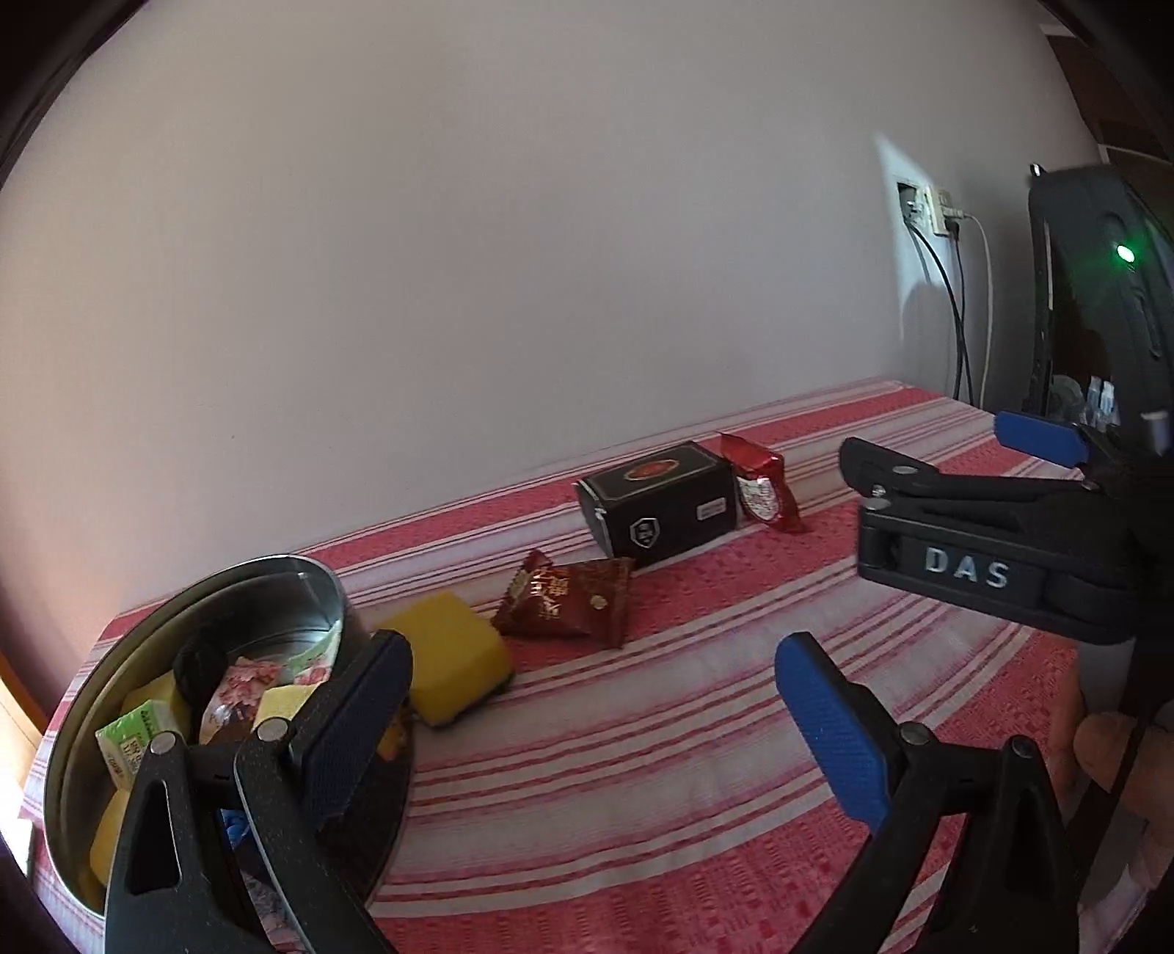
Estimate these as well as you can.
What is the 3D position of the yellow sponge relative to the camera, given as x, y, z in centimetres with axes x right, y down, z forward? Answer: [-6.5, 7.4, 19.7]
